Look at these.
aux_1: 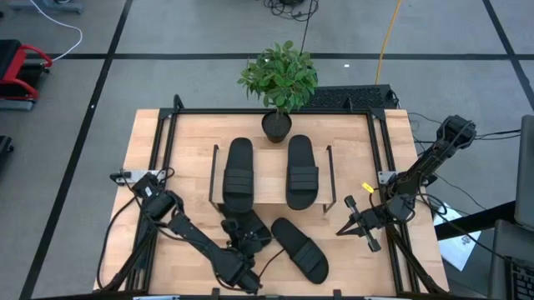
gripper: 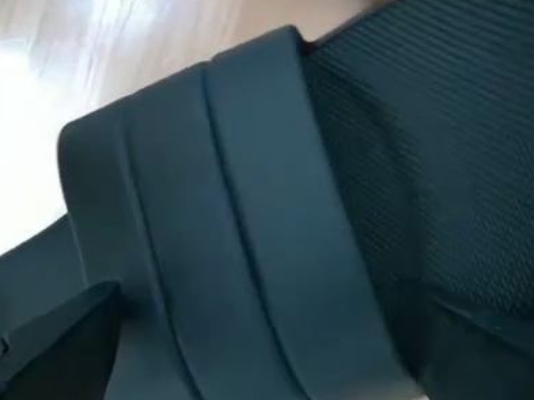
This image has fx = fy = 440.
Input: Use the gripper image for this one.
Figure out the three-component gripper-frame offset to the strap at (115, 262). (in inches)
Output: The three-part move needed to put the fingertips on the strap at (115, 262) is 1.4 inches to the left, 0.2 inches up and 0.3 inches forward.
